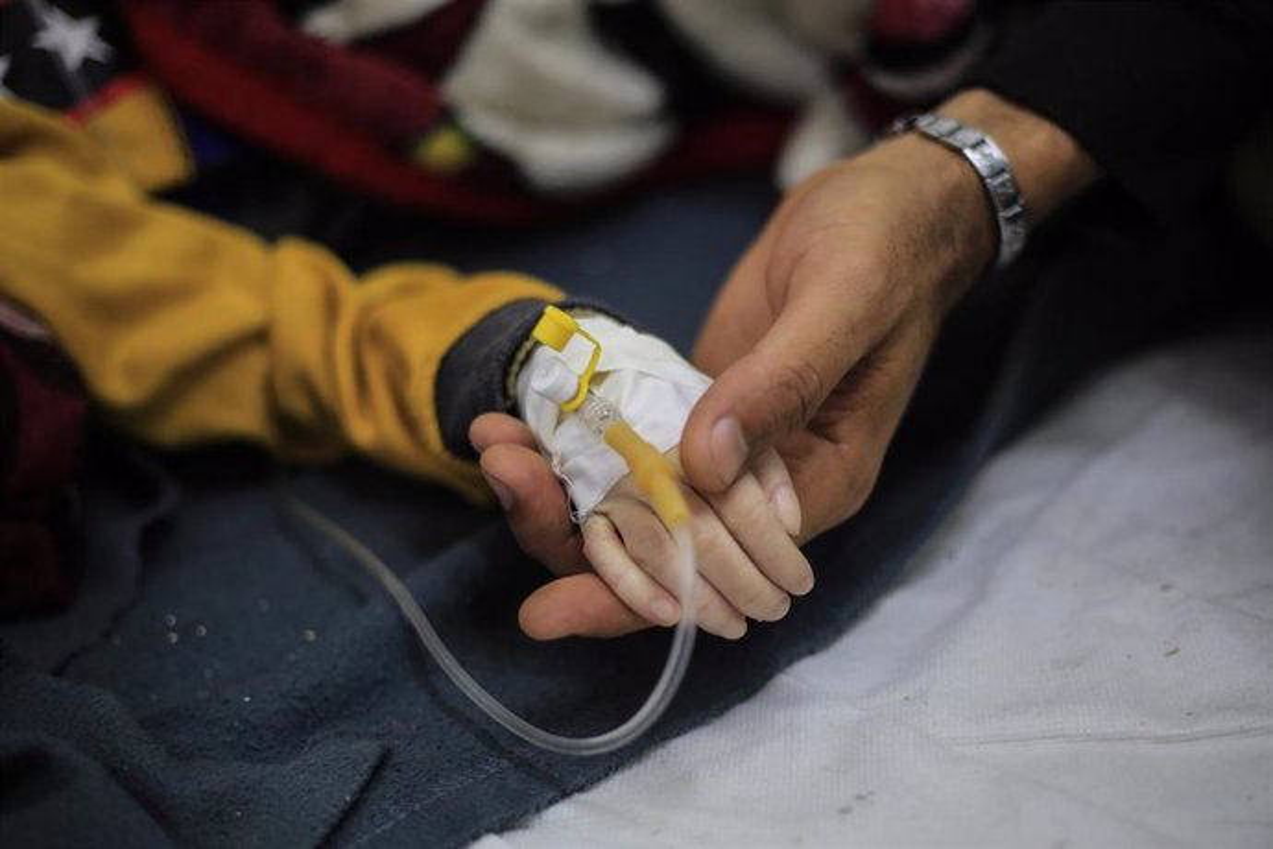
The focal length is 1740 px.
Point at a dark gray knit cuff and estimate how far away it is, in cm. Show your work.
Position in the image: (487, 368)
Edge pixels: (441, 430), (539, 301)
Size in pixels = sqrt((539 - 441)**2 + (430 - 301)**2) = 162 px
Real size ~ 5.7 cm
Depth = focal length * real size / size in pixels = 1740 * 5.7 / 162 = 61.2 cm
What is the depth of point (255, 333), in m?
0.695
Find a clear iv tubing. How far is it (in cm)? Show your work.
Position in the image: (480, 694)
Edge pixels: (285, 502), (683, 676)
Size in pixels = sqrt((683 - 285)**2 + (676 - 502)**2) = 434 px
Real size ~ 14.2 cm
Depth = focal length * real size / size in pixels = 1740 * 14.2 / 434 = 56.9 cm
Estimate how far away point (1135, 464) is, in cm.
67.6
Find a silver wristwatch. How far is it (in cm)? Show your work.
Position in the image: (984, 170)
Edge pixels: (930, 113), (1024, 246)
Size in pixels = sqrt((1024 - 930)**2 + (246 - 113)**2) = 163 px
Real size ~ 6.1 cm
Depth = focal length * real size / size in pixels = 1740 * 6.1 / 163 = 65.1 cm
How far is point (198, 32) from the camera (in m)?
0.718
